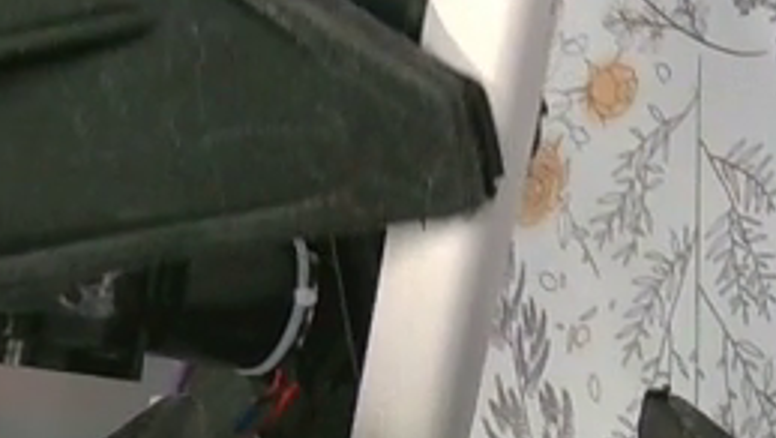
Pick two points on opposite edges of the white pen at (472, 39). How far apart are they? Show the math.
Actual size ≈ 1.2 cm
Endpoints: (427, 31), (548, 53)
Apparent size = sqrt((548 - 427)^2 + (53 - 31)^2) = 123 px
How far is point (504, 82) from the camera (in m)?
0.110
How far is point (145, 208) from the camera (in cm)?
12.0
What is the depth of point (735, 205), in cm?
30.6
